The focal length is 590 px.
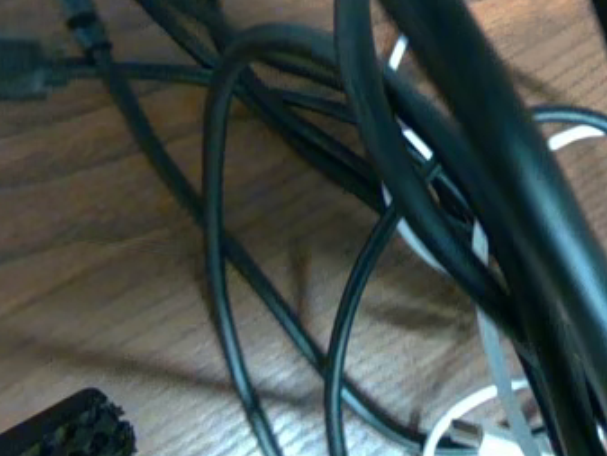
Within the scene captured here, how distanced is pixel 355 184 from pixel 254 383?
6.1 centimetres

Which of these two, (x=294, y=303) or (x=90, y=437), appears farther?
(x=294, y=303)

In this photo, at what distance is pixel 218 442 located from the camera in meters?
0.159

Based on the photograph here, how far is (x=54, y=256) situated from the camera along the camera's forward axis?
15.7 centimetres

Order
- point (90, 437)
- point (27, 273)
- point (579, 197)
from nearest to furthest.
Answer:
point (90, 437), point (27, 273), point (579, 197)

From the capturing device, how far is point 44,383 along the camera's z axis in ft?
0.508

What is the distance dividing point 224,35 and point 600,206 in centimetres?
12.9

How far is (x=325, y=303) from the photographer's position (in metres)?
0.166

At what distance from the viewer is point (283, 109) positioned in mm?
167

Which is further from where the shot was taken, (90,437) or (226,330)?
(226,330)

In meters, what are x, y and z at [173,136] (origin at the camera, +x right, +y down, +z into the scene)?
(-0.034, -0.025, 0.164)

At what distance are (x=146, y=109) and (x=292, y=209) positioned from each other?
0.153 ft

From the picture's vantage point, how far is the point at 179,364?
159 mm

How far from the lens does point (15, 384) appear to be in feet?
0.506

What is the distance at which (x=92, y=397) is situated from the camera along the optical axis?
0.098 metres

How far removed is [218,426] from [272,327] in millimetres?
29

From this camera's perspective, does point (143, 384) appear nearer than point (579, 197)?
Yes

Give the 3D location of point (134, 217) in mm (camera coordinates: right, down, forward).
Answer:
(-43, -3, 161)

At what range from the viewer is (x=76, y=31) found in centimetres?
16.1

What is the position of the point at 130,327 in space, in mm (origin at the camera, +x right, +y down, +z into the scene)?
(-43, 25, 159)

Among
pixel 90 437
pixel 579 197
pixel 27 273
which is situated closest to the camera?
pixel 90 437

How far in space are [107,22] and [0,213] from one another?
56 mm
